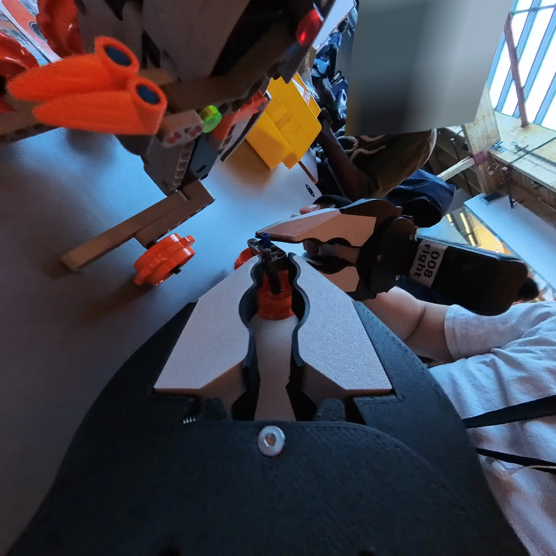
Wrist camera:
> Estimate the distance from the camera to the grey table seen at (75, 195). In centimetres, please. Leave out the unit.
13.2
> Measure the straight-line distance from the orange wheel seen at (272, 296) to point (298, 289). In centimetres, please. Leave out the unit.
3.8
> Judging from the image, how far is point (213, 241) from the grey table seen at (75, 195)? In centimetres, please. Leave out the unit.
9.5
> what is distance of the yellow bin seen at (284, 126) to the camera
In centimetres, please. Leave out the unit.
34.8
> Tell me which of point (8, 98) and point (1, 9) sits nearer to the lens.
point (8, 98)
